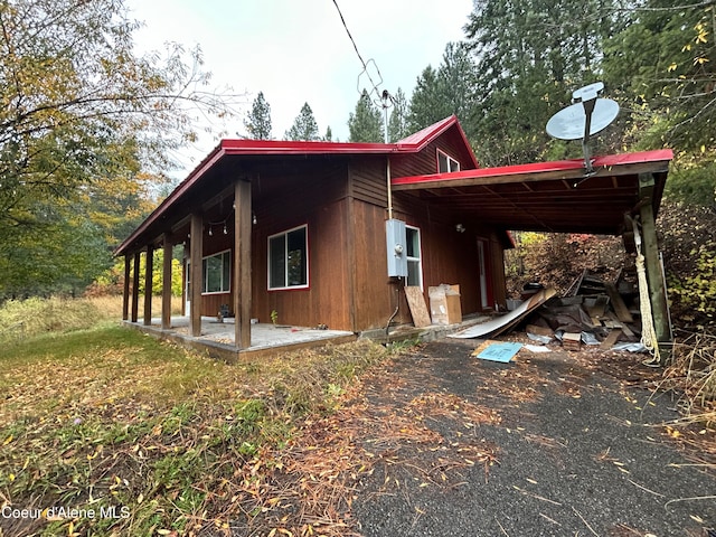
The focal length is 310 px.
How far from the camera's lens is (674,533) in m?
1.40

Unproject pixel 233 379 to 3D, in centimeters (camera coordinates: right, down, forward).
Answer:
(-132, 117, 324)

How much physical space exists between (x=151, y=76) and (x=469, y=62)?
16206 mm

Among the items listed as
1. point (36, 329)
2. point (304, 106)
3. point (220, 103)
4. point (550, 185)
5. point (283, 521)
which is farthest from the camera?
point (304, 106)

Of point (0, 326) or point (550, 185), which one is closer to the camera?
point (550, 185)

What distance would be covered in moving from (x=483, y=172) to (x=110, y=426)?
17.1 feet

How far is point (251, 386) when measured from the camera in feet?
9.83

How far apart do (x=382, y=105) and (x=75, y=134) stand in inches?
232

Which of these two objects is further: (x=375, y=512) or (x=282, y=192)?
(x=282, y=192)

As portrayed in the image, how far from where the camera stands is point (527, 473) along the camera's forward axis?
1.85 m

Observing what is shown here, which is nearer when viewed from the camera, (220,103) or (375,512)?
(375,512)

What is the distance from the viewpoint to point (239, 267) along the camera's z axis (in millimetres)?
3824

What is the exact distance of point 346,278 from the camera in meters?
5.16

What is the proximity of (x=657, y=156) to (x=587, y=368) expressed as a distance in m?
2.59

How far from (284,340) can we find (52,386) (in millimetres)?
2569

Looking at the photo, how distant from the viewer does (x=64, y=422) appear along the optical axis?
2.45m

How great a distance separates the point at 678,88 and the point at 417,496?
21.1 feet

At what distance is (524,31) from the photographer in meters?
8.62

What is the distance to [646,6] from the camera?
4844 millimetres

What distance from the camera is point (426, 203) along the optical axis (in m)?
6.96

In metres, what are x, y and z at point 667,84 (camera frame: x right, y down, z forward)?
(4.57, -2.72, 4.54)

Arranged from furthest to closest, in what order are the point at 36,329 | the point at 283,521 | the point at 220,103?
the point at 36,329
the point at 220,103
the point at 283,521

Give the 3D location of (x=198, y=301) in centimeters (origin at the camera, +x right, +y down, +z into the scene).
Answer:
(-260, 54, 501)
